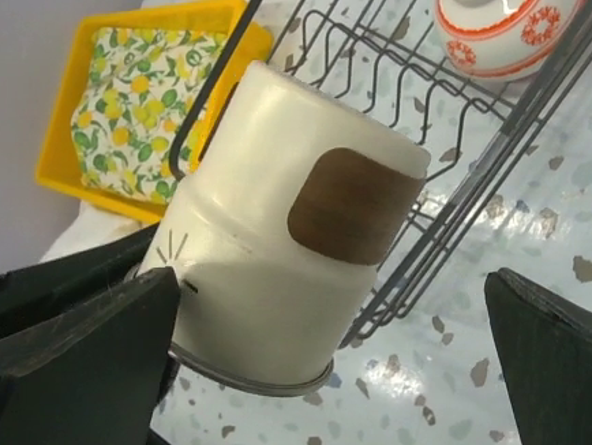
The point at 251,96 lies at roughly 14.9 cm from the camera.
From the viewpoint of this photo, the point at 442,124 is 42.6 cm away.
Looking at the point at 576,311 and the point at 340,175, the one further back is the point at 340,175.
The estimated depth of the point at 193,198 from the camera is 15.6 cm.
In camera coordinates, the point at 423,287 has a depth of 40.9 cm.
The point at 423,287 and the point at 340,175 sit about 29.1 cm from each other.
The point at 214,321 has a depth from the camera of 15.1 cm.
